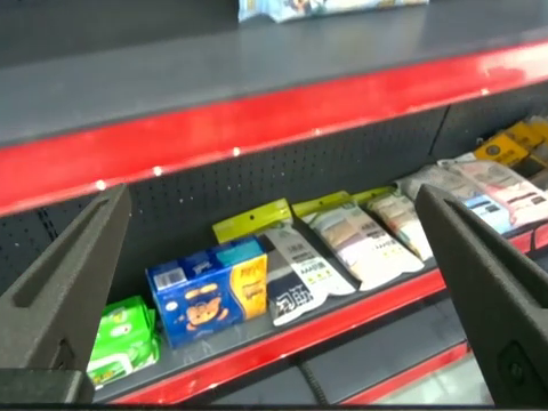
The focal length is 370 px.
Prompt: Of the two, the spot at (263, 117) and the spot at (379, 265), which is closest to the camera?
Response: the spot at (263, 117)

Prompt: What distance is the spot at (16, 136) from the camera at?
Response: about 22.5 centimetres

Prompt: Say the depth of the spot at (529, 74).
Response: about 40.3 centimetres

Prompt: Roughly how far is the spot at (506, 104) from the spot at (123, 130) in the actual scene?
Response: about 98.4 centimetres

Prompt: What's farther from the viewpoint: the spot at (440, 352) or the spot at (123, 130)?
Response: the spot at (440, 352)

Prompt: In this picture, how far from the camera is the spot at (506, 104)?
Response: about 94.8 centimetres

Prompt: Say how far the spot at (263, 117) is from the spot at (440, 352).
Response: about 95.8 centimetres

